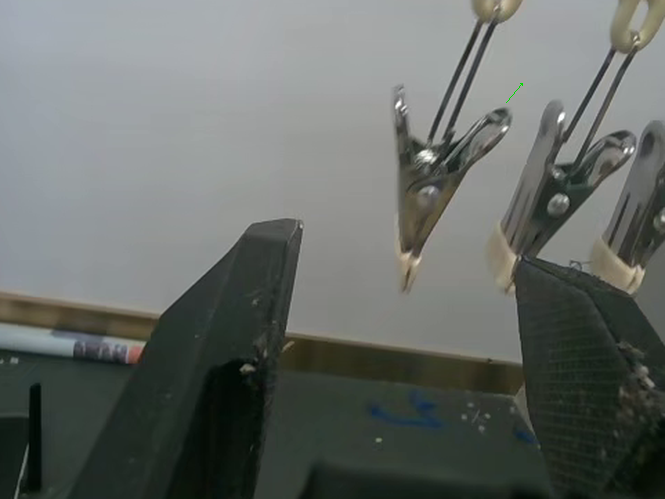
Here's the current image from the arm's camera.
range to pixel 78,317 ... 84.4 cm
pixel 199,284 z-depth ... 8.0 cm
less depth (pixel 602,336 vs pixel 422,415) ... pixel 602,336
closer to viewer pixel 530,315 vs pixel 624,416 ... pixel 624,416
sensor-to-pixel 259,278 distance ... 7.8 cm
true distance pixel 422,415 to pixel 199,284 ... 78.0 cm
